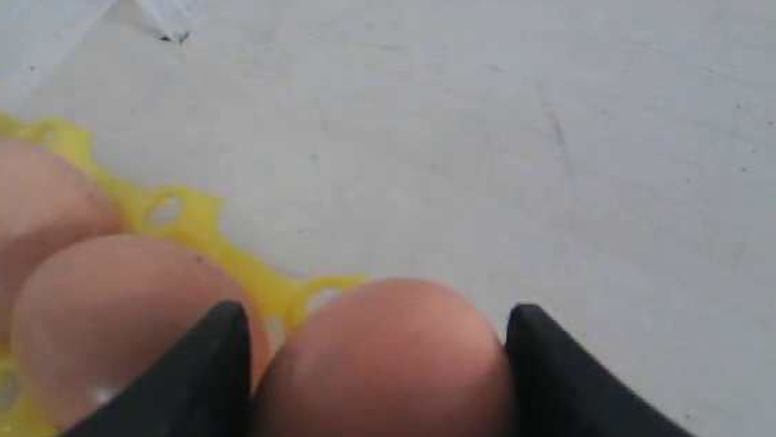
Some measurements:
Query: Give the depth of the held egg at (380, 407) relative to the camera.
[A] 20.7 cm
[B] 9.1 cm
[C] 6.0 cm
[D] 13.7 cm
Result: [B]
